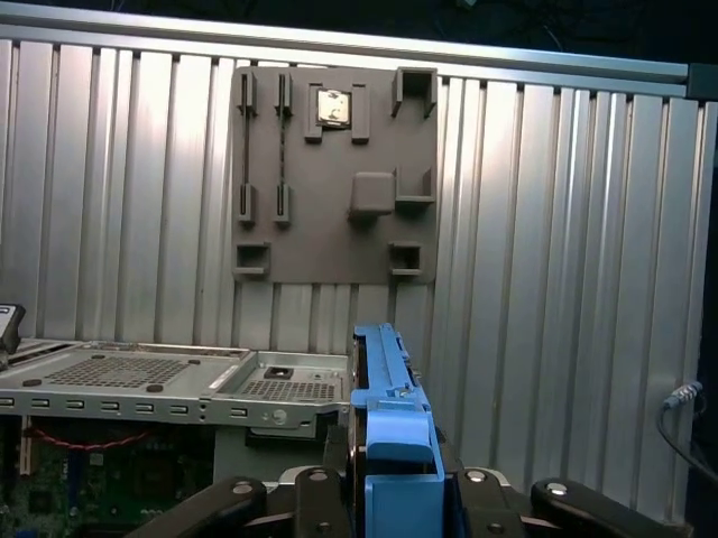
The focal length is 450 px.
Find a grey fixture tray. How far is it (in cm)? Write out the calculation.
Pixel: (334, 167)
Edges: (334, 68), (334, 283)
Span in pixels = 283 - 68 = 215 px
Physical span ≈ 21.5 cm
Distance = focal length × physical span / span in pixels = 450 × 21.5 / 215 = 45.0 cm
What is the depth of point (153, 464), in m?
0.435
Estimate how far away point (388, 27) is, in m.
1.248
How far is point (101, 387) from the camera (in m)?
0.294
